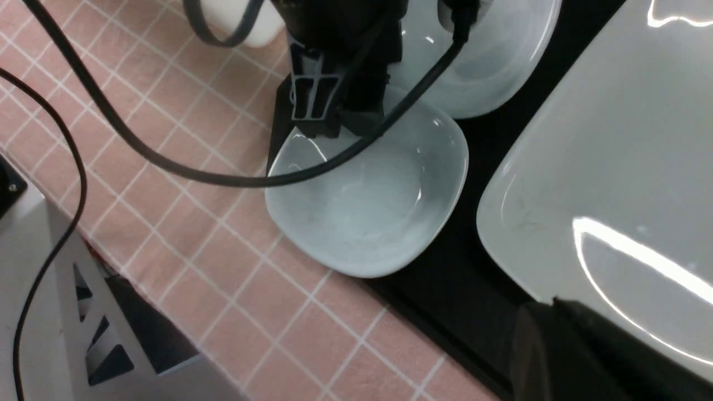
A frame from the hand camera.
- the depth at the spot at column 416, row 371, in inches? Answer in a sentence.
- In this image, the depth of the spot at column 416, row 371 is roughly 12.9 in.
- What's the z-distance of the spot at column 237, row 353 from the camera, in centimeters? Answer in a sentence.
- The spot at column 237, row 353 appears at a camera distance of 36.4 cm.
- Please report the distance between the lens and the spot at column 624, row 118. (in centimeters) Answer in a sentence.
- The camera sees the spot at column 624, row 118 at a depth of 32.3 cm.
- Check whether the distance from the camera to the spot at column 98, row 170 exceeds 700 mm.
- No
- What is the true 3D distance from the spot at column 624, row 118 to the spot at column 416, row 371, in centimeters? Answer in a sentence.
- The real-world distance between the spot at column 624, row 118 and the spot at column 416, row 371 is approximately 20.9 cm.
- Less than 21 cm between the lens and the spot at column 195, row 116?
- No
